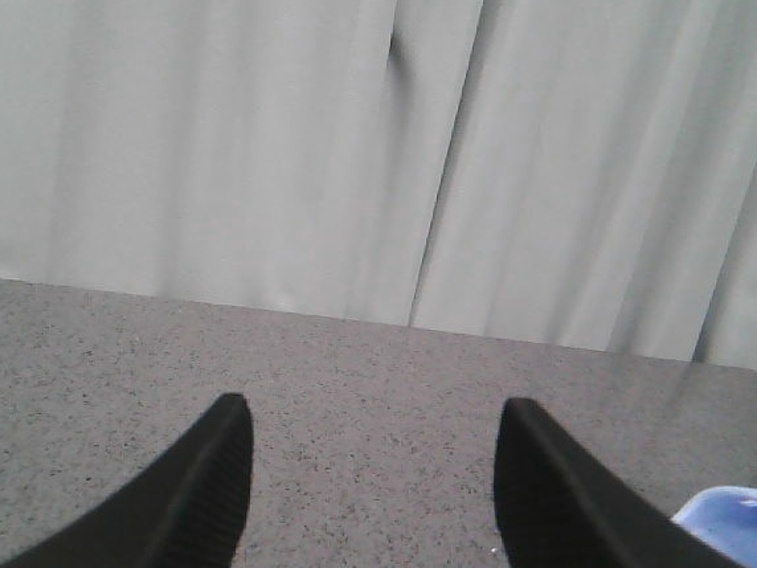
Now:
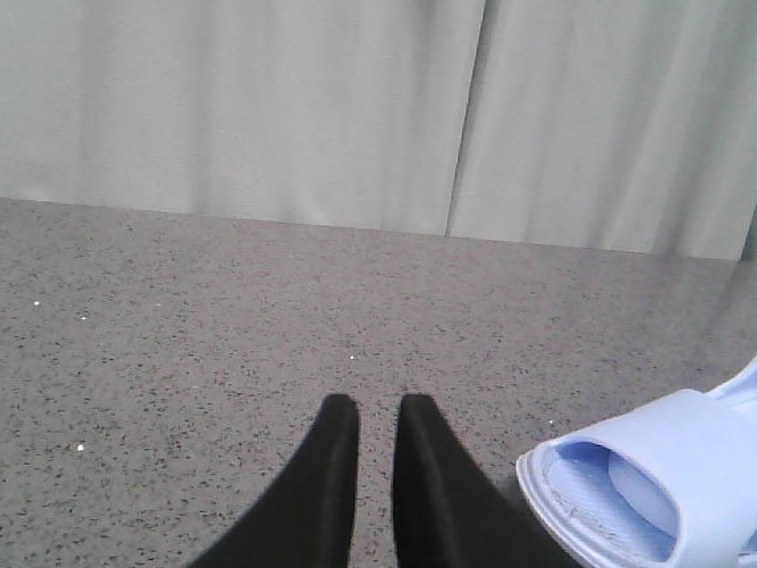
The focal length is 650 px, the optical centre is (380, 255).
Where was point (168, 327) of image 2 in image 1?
[120, 433]
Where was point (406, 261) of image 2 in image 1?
[367, 356]
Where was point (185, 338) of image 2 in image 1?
[136, 446]
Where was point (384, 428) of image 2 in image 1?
[327, 554]
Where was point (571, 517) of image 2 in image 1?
out of view
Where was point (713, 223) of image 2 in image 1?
[667, 324]
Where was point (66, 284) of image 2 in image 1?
[21, 379]
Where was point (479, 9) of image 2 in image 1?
[450, 118]
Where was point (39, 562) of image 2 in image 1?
out of view
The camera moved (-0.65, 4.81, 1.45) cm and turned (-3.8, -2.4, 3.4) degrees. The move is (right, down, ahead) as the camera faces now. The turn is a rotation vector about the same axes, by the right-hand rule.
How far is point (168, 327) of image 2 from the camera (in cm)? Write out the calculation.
Match in image 1: (120, 433)
Lens distortion: small
Corrected for the turn = (120, 433) rotated by (3.8, 2.4, -3.4) degrees = (164, 399)
Parallax in y = 399 - 327 = 72 px
Pixels from centre = 399 - 255 = 144 px
Depth = (focal length * move down - pixels from centre * move ahead) / parallax = (650 * 4.81 - 144 * 1.45) / 72 = (3126.5 - 208.8) / 72 = 2917.7 / 72 = 40.5 cm
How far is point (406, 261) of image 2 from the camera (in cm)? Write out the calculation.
Match in image 1: (367, 356)
Lens distortion: small
Corrected for the turn = (367, 356) rotated by (3.8, 2.4, -3.4) degrees = (399, 312)
Parallax in y = 312 - 261 = 51 px
Pixels from centre = 312 - 255 = 57 px
Depth = (focal length * move down - pixels from centre * move ahead) / parallax = (650 * 4.81 - 57 * 1.45) / 51 = (3126.5 - 82.65) / 51 = 3043.85 / 51 = 59.7 cm
